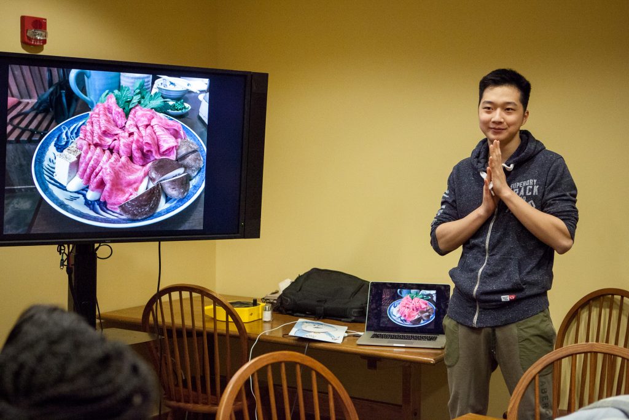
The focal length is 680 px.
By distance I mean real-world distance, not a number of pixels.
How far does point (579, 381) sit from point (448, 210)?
1.23 m

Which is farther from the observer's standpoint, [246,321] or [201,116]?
[246,321]

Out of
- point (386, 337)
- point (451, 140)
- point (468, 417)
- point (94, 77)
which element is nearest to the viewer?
point (468, 417)

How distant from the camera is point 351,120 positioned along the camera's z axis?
3684mm

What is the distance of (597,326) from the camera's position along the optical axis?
2.97 meters

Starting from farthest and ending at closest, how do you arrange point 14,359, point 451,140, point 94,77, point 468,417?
point 451,140
point 94,77
point 468,417
point 14,359

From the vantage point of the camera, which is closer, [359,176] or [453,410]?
[453,410]

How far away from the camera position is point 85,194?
7.72ft

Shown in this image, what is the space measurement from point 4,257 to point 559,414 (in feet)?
8.04

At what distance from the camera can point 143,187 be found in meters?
2.45

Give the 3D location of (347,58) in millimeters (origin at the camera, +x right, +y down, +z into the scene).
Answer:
(181, -818, 3682)

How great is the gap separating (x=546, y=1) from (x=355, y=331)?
1.75 metres

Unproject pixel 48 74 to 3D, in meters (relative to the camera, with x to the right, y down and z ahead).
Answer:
(-0.88, -0.45, 2.25)

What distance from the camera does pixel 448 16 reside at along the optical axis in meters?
3.38

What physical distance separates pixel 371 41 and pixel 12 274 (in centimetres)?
211

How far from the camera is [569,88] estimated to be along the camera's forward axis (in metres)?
3.12

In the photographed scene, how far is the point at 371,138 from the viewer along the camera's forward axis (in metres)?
3.62

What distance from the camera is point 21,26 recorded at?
303 centimetres

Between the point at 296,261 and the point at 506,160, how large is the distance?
1788 mm

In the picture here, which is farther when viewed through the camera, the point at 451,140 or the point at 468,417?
the point at 451,140

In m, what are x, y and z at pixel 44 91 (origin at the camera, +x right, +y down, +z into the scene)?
(-0.89, -0.39, 2.25)

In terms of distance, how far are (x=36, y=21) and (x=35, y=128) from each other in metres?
1.05

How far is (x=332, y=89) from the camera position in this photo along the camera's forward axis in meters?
3.74
